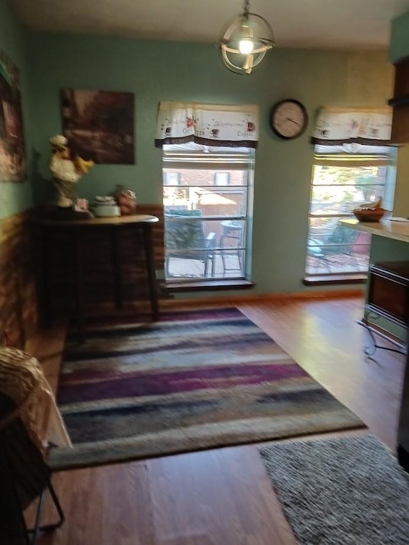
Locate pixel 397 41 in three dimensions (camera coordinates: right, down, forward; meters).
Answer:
(1.38, -1.65, 3.20)

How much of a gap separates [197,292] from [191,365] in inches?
56.4

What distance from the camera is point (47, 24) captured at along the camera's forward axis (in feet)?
10.9

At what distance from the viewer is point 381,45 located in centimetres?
390

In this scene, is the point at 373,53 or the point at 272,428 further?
the point at 373,53

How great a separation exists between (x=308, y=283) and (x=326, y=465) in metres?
2.72

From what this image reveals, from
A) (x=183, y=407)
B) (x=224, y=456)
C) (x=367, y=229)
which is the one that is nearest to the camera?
(x=224, y=456)

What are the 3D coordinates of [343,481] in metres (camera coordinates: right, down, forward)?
(0.54, 0.82, 1.76)

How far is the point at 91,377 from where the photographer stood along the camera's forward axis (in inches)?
104

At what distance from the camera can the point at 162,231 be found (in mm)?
3985

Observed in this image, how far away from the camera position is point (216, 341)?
10.6 feet

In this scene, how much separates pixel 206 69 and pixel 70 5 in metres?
1.26

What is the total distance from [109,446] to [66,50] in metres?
3.07

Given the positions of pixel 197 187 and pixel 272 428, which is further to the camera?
pixel 197 187

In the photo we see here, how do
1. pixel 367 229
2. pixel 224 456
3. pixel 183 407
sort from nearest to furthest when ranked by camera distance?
pixel 224 456
pixel 183 407
pixel 367 229

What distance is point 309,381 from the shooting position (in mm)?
2609

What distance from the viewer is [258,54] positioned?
2323mm

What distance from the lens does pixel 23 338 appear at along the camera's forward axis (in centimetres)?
290

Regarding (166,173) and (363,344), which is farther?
(166,173)

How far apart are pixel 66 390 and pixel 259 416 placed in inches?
42.4

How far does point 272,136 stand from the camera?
4.07 meters

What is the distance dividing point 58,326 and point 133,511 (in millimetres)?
2197

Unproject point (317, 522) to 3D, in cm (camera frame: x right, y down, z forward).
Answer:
(39, 87, 156)
